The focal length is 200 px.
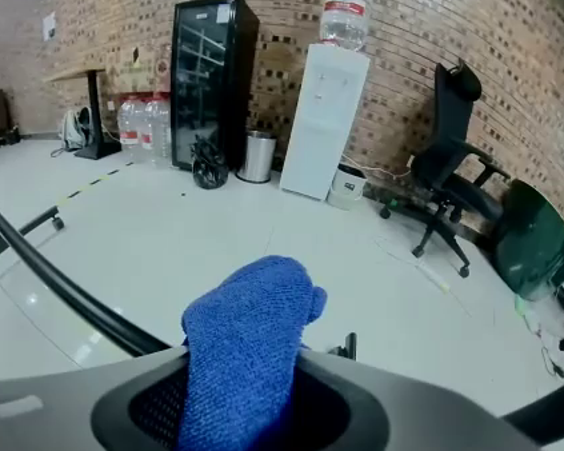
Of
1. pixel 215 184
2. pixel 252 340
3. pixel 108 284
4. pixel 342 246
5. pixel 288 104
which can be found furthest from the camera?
pixel 288 104

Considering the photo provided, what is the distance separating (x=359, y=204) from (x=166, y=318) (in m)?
1.308

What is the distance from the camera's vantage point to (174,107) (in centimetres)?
99.8

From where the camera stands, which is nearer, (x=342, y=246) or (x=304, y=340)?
(x=304, y=340)

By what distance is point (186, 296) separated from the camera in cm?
50.7

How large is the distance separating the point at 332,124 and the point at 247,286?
3.595ft

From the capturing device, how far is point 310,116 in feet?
3.299

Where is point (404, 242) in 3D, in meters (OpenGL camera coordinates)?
(0.711, -0.081, -1.116)

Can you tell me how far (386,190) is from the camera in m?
1.490

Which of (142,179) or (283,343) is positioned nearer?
(283,343)

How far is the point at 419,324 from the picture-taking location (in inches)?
25.50

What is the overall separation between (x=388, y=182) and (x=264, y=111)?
3.313 ft

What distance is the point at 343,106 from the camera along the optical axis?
94.9 cm

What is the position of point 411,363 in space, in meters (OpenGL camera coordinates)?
(0.424, -0.408, -0.510)

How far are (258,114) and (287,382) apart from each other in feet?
5.070

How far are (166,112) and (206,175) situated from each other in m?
0.499

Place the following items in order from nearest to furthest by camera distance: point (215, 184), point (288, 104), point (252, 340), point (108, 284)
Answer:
point (252, 340) < point (108, 284) < point (215, 184) < point (288, 104)

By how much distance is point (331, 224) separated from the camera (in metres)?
1.049

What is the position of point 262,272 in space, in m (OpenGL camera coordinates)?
(-0.010, -0.025, -0.105)

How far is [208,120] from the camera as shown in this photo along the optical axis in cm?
101.9

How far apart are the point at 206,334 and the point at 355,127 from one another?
1528 mm

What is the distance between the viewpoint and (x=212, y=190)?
106.4 cm

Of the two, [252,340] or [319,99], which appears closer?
[252,340]
